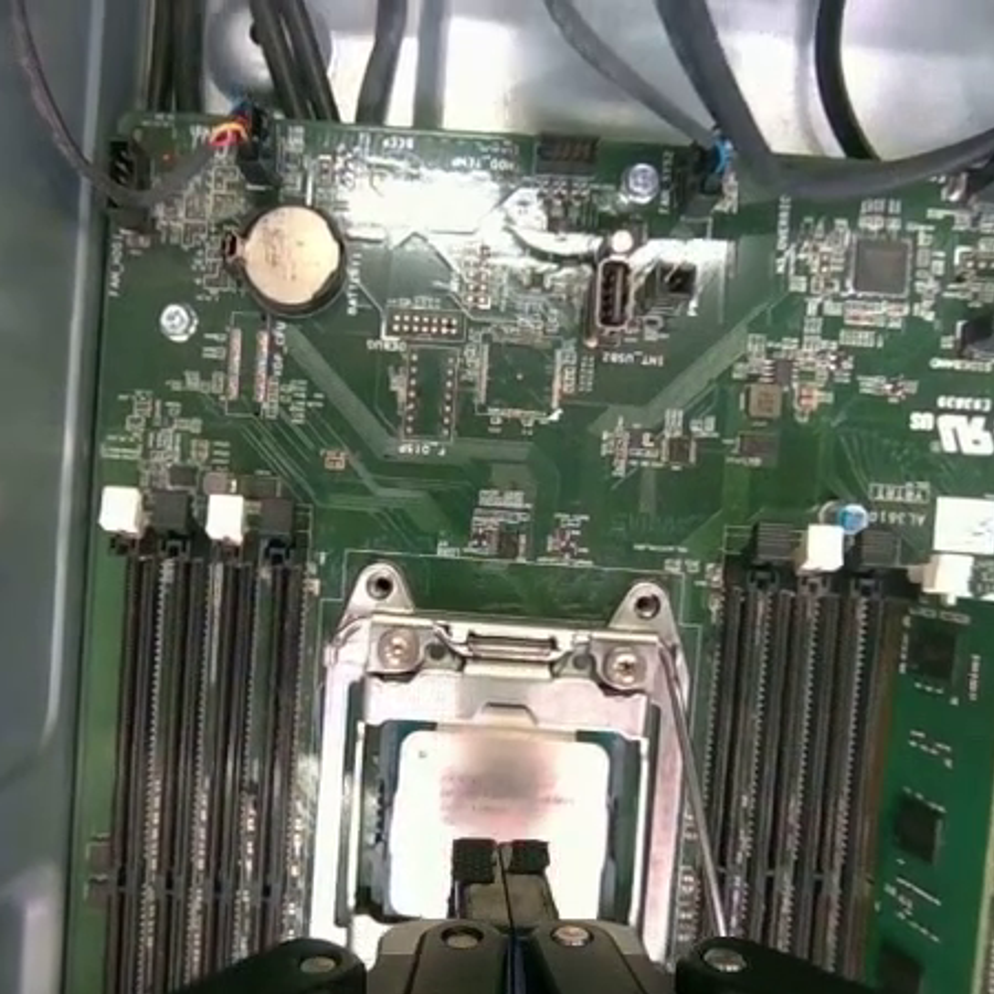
(1) Should I advise someone starting from the cpu to search to the right in the image for the round coin battery at column 288, row 257?
Solution: No.
(2) If columns are counted from the image's left edge, is the cpu's column number minus the round coin battery at column 288, row 257's positive or negative?
Solution: Positive.
